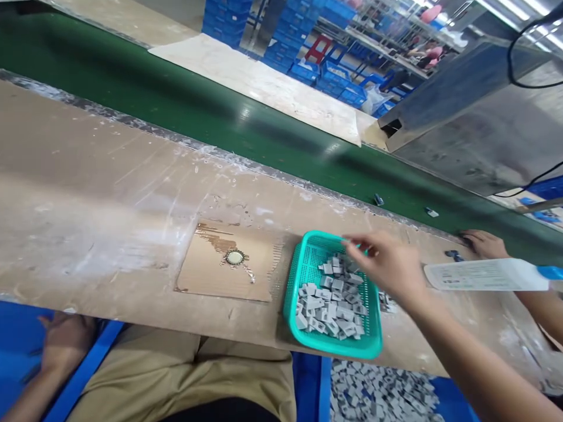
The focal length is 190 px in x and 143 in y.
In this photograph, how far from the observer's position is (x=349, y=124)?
85.5cm

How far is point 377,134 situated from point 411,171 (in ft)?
0.927

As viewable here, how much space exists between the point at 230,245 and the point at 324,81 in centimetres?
330.4

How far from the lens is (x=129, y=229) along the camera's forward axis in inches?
9.77

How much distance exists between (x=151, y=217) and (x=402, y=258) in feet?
1.223

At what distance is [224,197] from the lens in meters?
0.356

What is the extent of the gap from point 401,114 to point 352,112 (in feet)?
0.660

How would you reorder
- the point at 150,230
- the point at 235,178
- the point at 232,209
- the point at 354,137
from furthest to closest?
the point at 354,137
the point at 235,178
the point at 232,209
the point at 150,230

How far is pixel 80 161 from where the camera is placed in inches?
10.05

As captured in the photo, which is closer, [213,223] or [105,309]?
[105,309]

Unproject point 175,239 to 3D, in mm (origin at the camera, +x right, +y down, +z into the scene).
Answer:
(-173, 61, 274)

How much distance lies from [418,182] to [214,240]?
902 mm

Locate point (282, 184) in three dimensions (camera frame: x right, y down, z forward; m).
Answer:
(-0.004, -0.082, 0.454)

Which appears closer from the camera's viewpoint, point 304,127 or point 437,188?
point 304,127

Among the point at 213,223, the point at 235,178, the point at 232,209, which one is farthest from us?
the point at 235,178

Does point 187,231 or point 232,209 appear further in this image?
point 232,209

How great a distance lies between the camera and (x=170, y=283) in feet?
0.792

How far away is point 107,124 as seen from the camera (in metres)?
0.308

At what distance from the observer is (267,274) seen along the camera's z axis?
1.027 feet

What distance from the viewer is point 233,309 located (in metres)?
0.266

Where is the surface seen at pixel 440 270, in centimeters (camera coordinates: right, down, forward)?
(35.6, 18.4, 50.9)

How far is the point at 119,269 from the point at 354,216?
51.2cm

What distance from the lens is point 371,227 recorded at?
52.8cm
